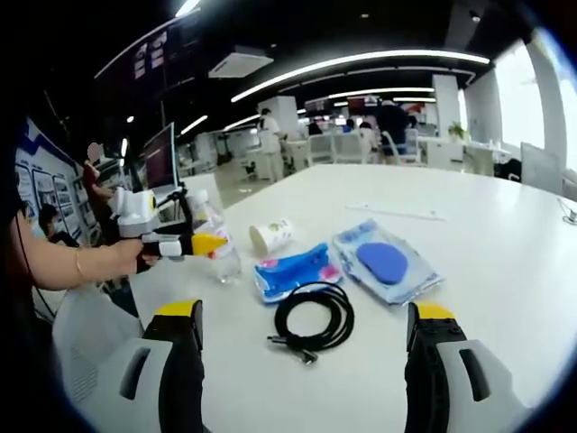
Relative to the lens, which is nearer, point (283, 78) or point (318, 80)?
point (283, 78)

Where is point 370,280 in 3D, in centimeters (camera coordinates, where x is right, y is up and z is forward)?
(11.0, -9.6, 27.4)

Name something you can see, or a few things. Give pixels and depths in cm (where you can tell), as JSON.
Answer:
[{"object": "blue packet", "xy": [296, 269], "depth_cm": 30.4}, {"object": "paper cup", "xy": [270, 236], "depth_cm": 37.0}, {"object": "bench", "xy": [506, 262]}, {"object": "coiled black cable", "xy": [314, 320]}]

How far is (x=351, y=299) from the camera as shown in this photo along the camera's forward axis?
25.5cm

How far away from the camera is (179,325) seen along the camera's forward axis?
0.07 meters

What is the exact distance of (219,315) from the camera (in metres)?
0.26

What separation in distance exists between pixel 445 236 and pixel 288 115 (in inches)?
234.27

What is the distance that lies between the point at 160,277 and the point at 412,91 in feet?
21.44

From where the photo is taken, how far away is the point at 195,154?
476.5cm

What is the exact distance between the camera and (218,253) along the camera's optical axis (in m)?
0.29

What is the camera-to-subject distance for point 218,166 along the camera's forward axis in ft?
16.25

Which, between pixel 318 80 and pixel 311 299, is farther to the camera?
pixel 318 80

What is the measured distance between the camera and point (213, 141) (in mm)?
4957

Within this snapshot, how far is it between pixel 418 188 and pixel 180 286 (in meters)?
0.78

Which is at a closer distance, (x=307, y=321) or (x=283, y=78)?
(x=307, y=321)

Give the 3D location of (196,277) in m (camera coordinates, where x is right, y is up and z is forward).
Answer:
(-0.226, -0.125, 0.356)

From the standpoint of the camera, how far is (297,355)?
0.620ft

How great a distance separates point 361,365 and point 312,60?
4793mm
